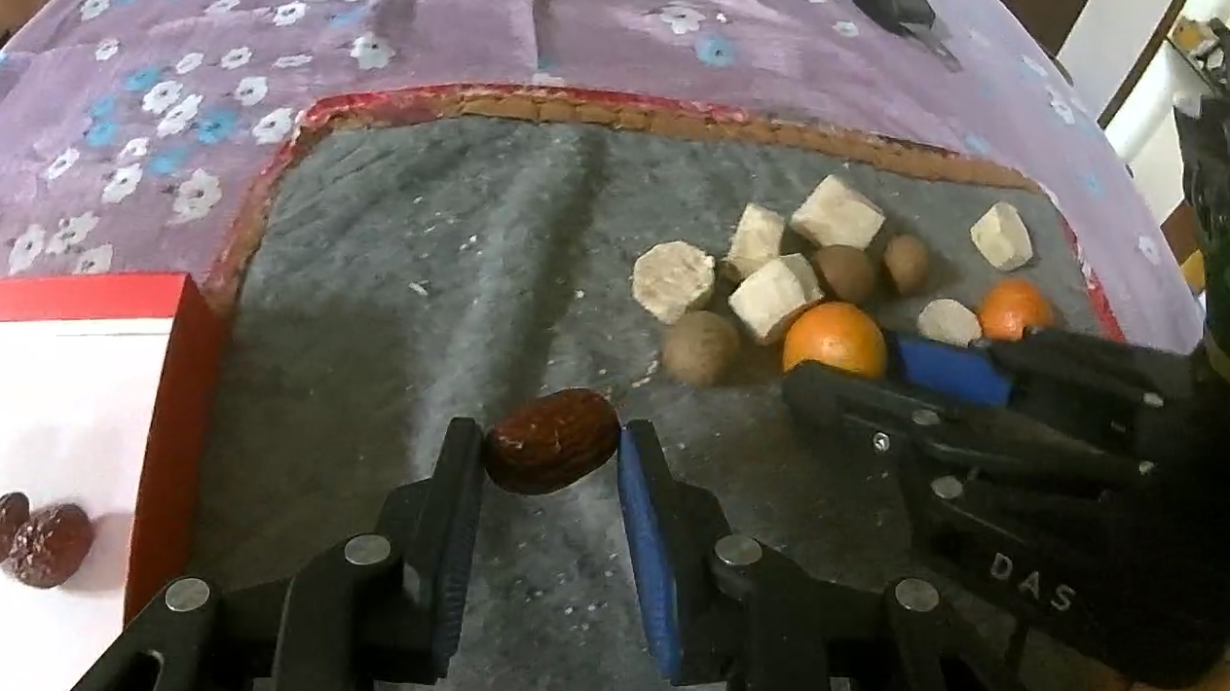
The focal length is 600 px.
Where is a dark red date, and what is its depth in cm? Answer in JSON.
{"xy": [552, 455], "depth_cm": 11.2}
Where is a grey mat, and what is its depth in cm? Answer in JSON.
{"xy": [410, 285], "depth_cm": 18.2}
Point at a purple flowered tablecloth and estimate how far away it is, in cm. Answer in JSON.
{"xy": [458, 21], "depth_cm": 27.7}
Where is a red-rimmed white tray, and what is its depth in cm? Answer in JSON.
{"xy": [166, 402], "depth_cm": 12.3}
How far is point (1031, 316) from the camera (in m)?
0.17
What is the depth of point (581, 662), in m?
0.12
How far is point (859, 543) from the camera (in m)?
0.15
